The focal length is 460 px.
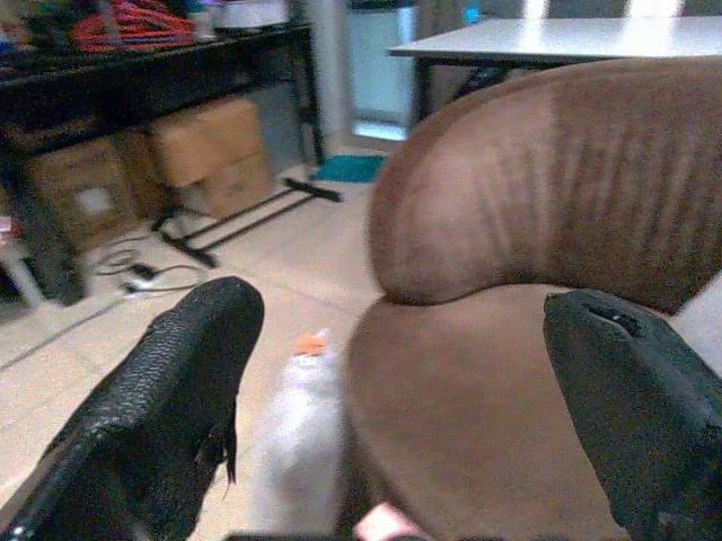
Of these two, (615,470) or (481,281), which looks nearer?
(615,470)

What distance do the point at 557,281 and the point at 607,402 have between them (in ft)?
2.681

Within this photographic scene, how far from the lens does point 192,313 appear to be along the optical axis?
79mm

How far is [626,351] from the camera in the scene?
0.240ft

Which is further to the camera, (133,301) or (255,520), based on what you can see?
(133,301)

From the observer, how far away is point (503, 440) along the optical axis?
1.809 ft

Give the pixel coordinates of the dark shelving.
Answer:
[135,67]

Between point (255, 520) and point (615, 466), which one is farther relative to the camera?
point (255, 520)

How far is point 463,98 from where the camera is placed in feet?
2.680

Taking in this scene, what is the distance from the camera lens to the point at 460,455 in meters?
0.545

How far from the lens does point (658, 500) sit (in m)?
0.066

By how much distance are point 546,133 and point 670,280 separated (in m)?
0.308

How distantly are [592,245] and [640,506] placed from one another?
787mm

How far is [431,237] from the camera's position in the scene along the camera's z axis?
746 millimetres

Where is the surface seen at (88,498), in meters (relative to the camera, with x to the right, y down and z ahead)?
(-0.037, 0.030, 0.060)

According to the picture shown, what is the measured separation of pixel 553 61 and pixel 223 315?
3.253 feet

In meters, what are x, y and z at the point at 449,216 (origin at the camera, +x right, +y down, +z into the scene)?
(0.130, -0.087, 0.750)

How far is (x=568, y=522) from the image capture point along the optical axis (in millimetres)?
471
